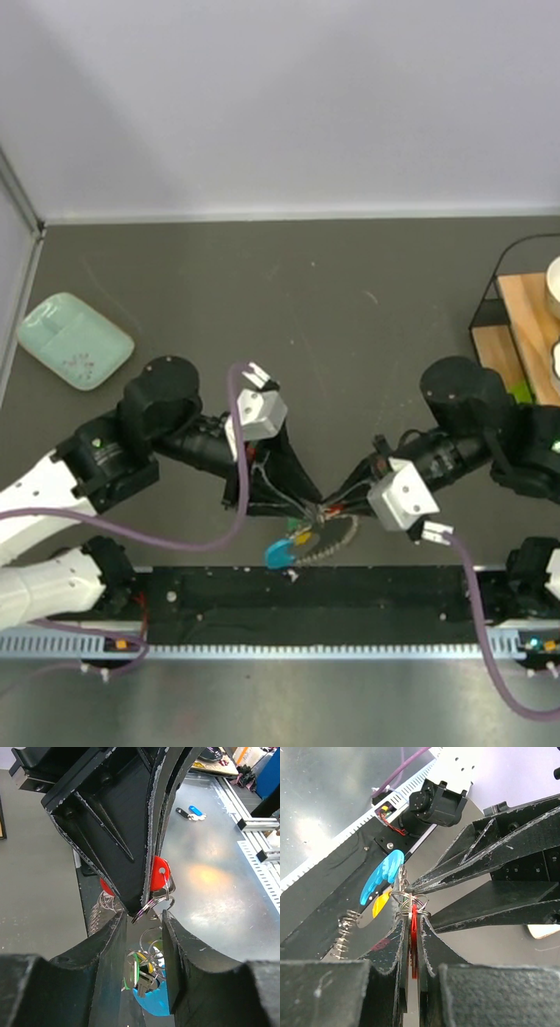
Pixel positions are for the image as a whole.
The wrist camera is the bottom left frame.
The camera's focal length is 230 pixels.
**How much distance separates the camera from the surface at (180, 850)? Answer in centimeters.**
58 cm

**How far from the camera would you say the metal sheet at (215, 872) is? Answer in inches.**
23 in

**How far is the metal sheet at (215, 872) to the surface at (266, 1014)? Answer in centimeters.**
58 cm

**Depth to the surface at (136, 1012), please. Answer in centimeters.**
36 cm

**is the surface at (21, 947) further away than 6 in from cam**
yes

